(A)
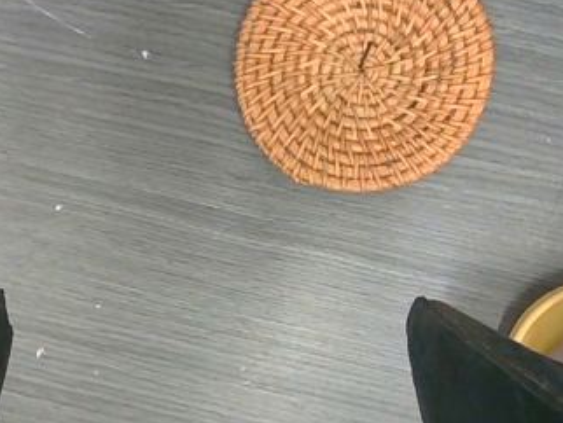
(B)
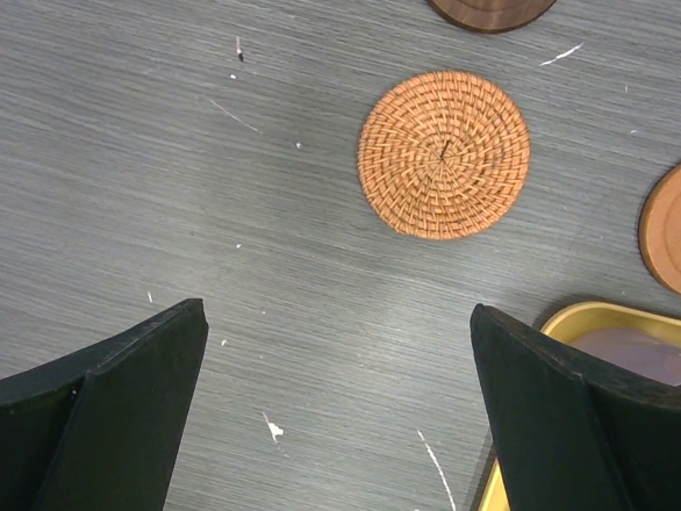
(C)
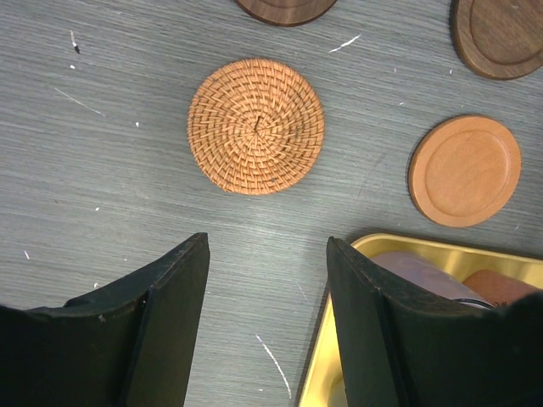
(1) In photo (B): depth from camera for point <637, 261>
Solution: approx. 27.3 centimeters
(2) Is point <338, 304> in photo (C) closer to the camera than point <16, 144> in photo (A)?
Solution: yes
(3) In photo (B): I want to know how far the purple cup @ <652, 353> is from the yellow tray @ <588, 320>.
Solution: approx. 4.7 centimeters
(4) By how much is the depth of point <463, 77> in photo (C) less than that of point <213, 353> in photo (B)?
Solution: 5.3 centimeters
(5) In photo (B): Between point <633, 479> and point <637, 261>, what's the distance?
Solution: approx. 24.9 centimeters
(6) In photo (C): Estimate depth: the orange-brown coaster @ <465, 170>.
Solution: approx. 26.0 centimeters
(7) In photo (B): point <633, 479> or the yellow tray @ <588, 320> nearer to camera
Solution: point <633, 479>
